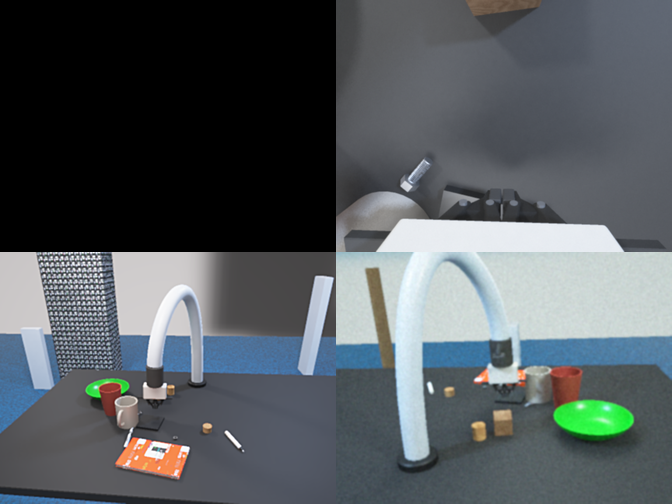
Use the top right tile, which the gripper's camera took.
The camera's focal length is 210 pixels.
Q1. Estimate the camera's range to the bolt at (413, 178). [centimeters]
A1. 16.2 centimeters

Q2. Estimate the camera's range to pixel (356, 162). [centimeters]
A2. 17.1 centimeters

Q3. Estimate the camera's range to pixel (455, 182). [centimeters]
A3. 17.2 centimeters

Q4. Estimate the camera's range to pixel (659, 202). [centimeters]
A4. 17.1 centimeters

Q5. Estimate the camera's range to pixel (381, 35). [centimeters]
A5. 15.0 centimeters

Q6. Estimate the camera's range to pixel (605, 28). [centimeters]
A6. 14.7 centimeters

